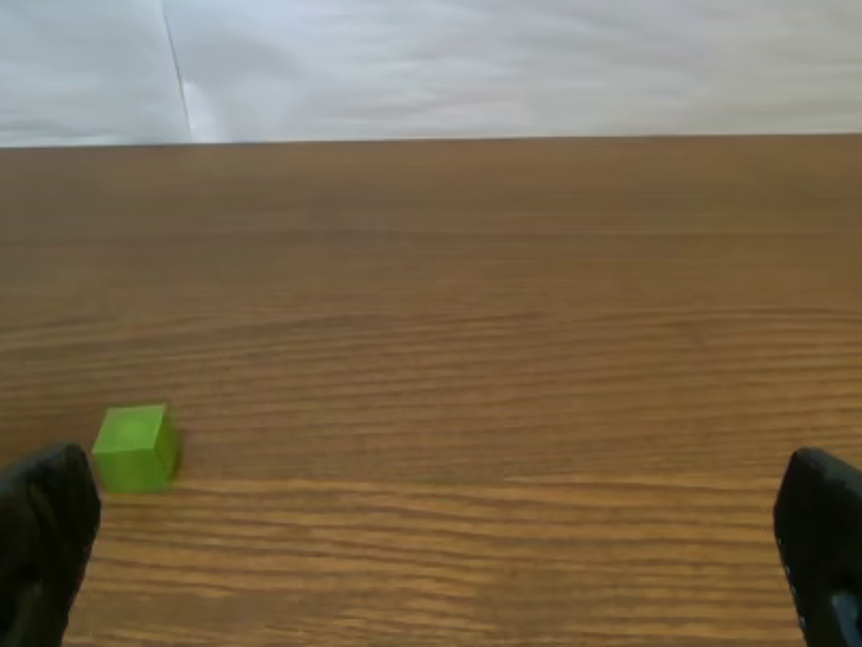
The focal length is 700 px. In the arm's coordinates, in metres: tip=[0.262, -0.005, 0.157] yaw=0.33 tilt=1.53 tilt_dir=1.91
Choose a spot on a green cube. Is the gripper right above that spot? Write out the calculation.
Green cube: pixel (135, 449)
Spot straight below the gripper: below the picture
Offset right in the picture ≈ -0.132 m
Offset up in the picture ≈ 0.142 m
Picture right, in the arm's axes = (cos(yaw), sin(yaw)) = (cos(0.33), sin(0.33)) = (0.946, 0.324)
Picture up, in the arm's axes = (-sin(yaw), cos(yaw)) = (-0.324, 0.946)
Move = offset right * picture right + offset up * picture up = -0.132 * (0.946, 0.324) + 0.142 * (-0.324, 0.946) = (-0.171, 0.092) m
Target = tip + move = (0.262, -0.005) + (-0.171, 0.092) = (0.091, 0.087) m
Distance to move = sqrt((-0.171)^2 + 0.092^2) = 0.194 m
Lined up (within 0.02 m)? 0.194 >= 0.02, so no
